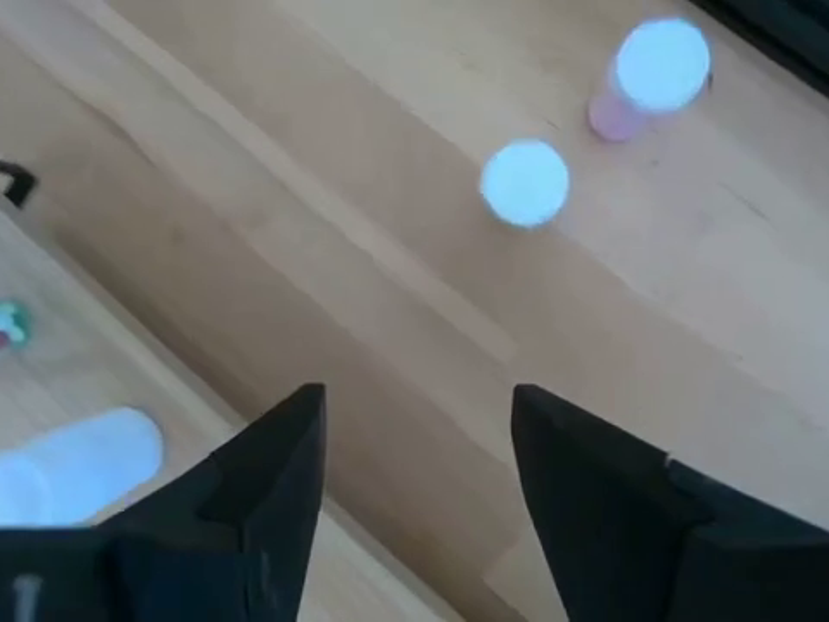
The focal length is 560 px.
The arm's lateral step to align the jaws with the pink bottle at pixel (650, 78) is 74 millimeters to the right.
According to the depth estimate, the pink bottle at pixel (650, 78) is 170 millimeters from the camera.
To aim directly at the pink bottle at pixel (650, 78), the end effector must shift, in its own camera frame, up.
